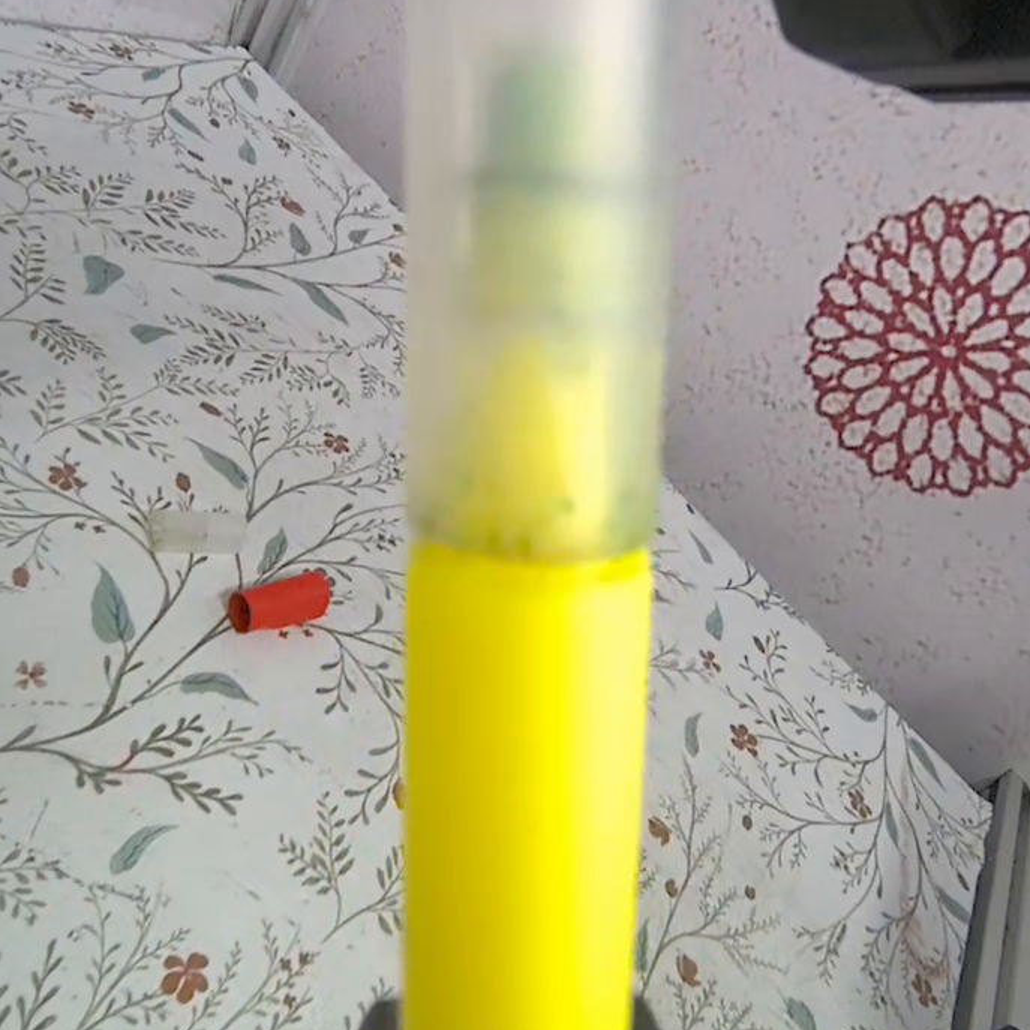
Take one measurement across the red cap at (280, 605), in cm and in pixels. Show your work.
Actual size ≈ 4.2 cm
Edges: (226, 620), (334, 592)
Size in the image = √((334 − 226)² + (620 − 592)²) = 112 px
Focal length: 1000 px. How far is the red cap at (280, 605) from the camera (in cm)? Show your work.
Depth = focal length × actual size ÷ size in the image = 1000 × 4.2 ÷ 112 = 37.5 cm
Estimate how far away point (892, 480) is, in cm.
64.6
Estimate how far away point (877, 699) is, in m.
0.622
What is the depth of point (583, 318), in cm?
5.4
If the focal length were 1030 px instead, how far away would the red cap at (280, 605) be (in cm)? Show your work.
Depth = focal length × actual size ÷ size in the image = 1030 × 4.2 ÷ 112 = 38.6 cm
